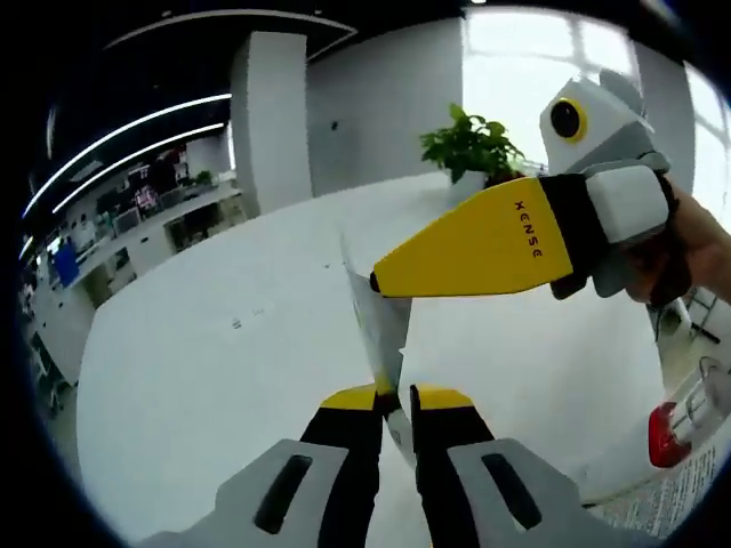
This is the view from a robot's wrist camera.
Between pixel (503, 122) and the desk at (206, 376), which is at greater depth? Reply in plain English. Out of pixel (503, 122) and the desk at (206, 376), the one further from the camera is pixel (503, 122).
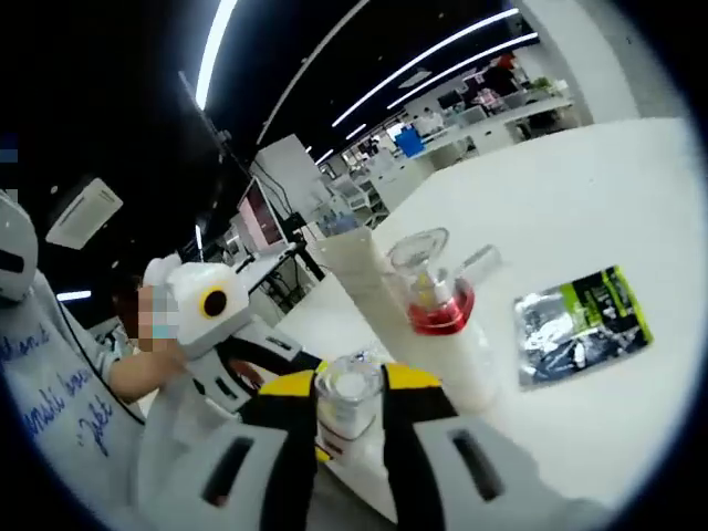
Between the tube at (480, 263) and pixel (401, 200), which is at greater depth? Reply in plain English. Out of the tube at (480, 263) and pixel (401, 200), the one further from the camera is pixel (401, 200).
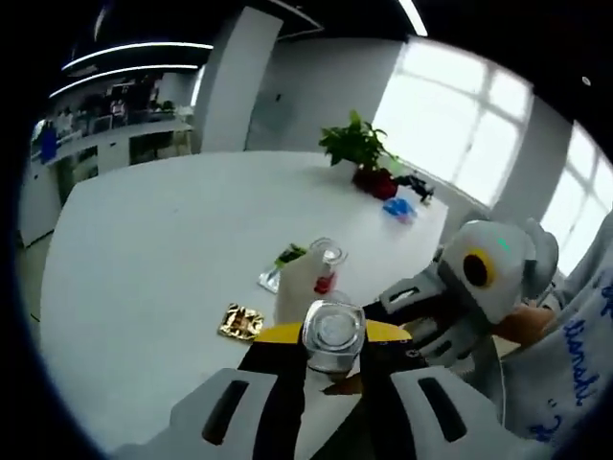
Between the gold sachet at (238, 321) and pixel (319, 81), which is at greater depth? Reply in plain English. Out of the gold sachet at (238, 321) and pixel (319, 81), the one further from the camera is pixel (319, 81).
